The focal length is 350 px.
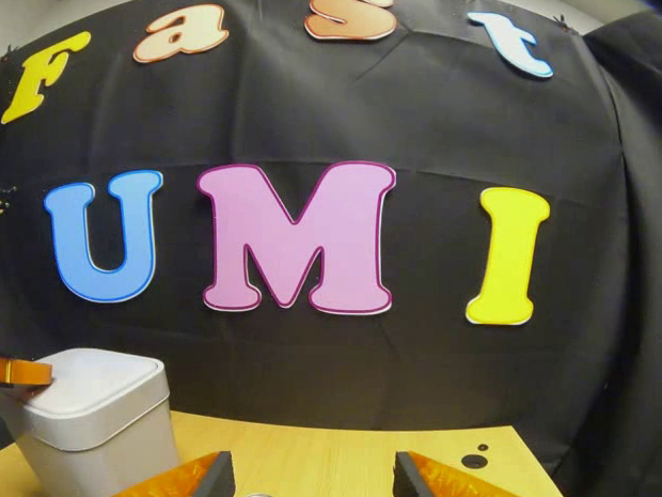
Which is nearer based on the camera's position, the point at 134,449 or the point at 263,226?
the point at 134,449

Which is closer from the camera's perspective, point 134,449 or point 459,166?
point 134,449

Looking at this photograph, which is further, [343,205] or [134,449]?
[343,205]

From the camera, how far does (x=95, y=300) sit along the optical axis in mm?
618

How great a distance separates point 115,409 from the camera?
0.289m

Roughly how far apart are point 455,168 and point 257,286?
17.65 inches

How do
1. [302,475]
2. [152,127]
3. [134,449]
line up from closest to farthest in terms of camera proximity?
[134,449] < [302,475] < [152,127]

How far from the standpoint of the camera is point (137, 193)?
0.611m

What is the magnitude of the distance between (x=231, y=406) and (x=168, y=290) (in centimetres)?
34.0

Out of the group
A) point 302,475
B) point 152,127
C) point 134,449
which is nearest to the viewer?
point 134,449

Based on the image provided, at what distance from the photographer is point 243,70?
58.3 cm

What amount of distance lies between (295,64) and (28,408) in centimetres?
75.1

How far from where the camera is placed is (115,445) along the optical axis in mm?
275

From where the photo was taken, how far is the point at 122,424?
29.3 centimetres

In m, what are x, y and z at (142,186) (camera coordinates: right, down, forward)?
(-0.372, -0.159, 0.612)

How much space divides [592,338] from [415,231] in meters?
0.531

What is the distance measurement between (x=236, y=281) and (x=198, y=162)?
276mm

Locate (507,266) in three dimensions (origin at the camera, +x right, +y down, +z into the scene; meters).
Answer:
(0.347, 0.025, 0.611)

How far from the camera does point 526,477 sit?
0.468 metres

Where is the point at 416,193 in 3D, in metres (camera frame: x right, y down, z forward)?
(0.153, -0.114, 0.595)

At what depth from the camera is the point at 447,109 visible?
586 mm

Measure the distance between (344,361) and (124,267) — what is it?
0.508 m

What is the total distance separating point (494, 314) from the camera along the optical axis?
0.624 meters
